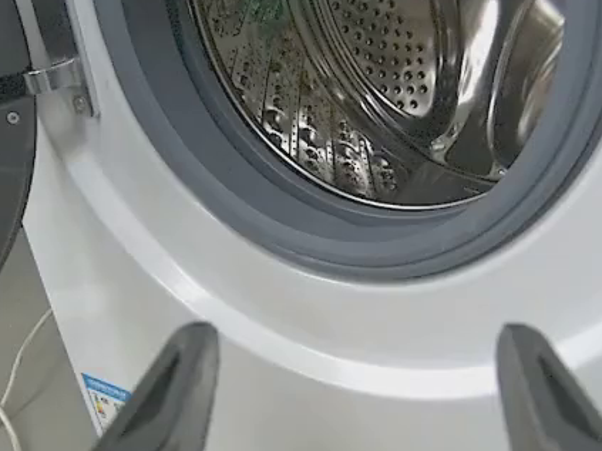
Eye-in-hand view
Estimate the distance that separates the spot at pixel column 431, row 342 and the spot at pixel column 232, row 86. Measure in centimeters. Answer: about 25.1 centimeters
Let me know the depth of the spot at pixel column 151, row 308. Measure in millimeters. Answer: about 560 millimeters
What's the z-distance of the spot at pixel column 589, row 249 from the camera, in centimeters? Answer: about 35.3 centimeters
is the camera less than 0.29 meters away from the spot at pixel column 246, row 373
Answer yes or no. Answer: no
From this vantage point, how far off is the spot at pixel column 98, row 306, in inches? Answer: about 23.7 inches
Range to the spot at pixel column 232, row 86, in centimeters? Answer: about 54.8 centimeters
